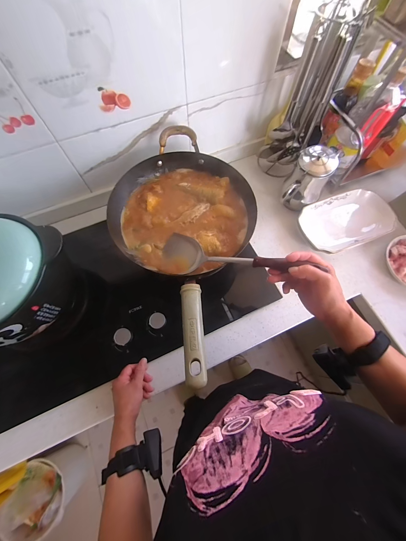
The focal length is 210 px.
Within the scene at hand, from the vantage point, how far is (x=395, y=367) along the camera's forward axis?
31.5 centimetres

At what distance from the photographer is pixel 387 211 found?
2.040 ft

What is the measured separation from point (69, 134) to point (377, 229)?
2.782 feet

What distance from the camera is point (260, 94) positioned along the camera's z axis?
60.0 centimetres

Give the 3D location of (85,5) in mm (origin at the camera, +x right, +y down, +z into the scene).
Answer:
(-191, -430, 346)

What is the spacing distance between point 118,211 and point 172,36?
1.190 feet

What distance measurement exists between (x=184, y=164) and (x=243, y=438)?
58.3 centimetres

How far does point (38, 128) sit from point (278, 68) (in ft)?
2.083

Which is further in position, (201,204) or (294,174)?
(294,174)

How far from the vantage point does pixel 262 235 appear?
2.138ft

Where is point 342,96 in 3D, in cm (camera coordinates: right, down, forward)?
(38.9, -48.4, 59.4)

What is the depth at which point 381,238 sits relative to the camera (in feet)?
1.990

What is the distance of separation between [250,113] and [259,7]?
8.78 inches

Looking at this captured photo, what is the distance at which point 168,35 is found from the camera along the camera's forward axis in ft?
1.377

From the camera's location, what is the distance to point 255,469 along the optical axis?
0.208 metres

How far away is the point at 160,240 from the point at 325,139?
62.2 cm

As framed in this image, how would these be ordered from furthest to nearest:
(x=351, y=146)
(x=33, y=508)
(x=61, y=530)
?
1. (x=61, y=530)
2. (x=33, y=508)
3. (x=351, y=146)

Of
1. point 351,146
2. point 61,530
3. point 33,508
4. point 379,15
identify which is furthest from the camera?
point 61,530

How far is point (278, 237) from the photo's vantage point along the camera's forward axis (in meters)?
0.648

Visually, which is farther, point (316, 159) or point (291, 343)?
point (291, 343)

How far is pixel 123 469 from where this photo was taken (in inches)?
14.06

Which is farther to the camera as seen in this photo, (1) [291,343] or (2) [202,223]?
(1) [291,343]

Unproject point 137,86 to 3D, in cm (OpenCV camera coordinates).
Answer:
(-14.6, -40.5, 47.1)
